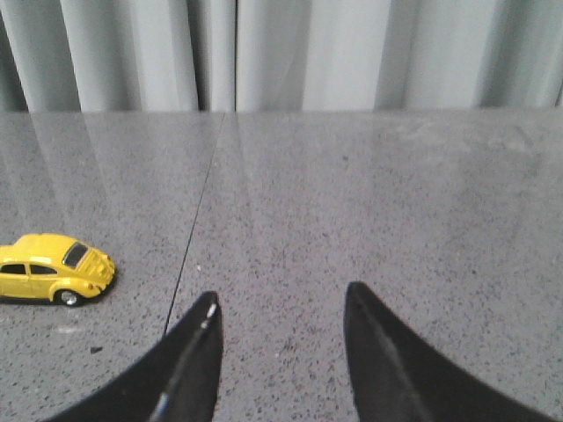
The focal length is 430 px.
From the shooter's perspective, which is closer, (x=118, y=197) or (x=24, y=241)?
(x=24, y=241)

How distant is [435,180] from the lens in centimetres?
49.2

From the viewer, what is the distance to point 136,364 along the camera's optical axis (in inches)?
3.10

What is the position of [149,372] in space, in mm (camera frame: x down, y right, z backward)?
(30, -22, -75)

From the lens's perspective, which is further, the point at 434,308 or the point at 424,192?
the point at 424,192

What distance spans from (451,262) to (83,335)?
0.289 metres

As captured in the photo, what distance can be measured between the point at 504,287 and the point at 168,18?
551mm

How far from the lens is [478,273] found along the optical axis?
351mm

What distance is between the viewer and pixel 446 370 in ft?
0.239

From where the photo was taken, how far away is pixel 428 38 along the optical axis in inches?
25.82

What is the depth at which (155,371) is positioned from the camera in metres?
0.076

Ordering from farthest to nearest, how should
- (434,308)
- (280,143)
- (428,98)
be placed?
(428,98) → (280,143) → (434,308)

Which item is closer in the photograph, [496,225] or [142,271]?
[142,271]

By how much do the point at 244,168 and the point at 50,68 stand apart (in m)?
0.411

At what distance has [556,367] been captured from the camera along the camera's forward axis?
0.897 ft

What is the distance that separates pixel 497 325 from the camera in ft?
0.996

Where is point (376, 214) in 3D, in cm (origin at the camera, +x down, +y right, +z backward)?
(1.4, 9.6, -42.8)

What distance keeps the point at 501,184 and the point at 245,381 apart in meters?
0.368

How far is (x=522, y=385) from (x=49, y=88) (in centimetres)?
75.1

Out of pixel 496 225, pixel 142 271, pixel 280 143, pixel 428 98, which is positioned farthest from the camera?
pixel 428 98

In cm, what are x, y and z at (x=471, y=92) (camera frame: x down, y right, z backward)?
(-17.1, 30.6, -69.2)

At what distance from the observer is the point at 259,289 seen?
335 millimetres

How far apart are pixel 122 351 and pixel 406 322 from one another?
0.636ft
